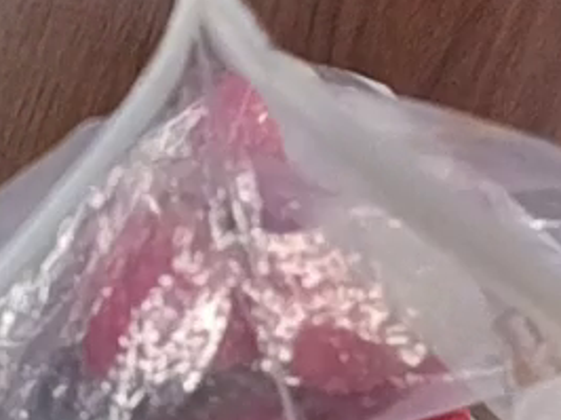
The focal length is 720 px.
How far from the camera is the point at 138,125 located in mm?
206

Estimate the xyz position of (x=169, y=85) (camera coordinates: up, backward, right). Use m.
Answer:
(0.037, -0.209, -0.032)

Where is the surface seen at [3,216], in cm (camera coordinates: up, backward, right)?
(0.0, -19.2, -7.8)

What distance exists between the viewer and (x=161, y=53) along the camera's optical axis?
0.682ft

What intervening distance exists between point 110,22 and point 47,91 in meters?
0.03

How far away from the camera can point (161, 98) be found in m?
0.21

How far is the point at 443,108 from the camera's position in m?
0.24

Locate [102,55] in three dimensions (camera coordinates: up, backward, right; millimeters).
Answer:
(46, -202, -51)

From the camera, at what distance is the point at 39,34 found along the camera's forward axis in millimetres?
196

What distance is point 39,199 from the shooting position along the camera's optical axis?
0.636 ft

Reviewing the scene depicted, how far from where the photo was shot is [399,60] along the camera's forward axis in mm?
234

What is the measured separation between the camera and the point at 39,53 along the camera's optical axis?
19.6 cm

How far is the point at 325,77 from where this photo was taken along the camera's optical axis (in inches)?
8.87
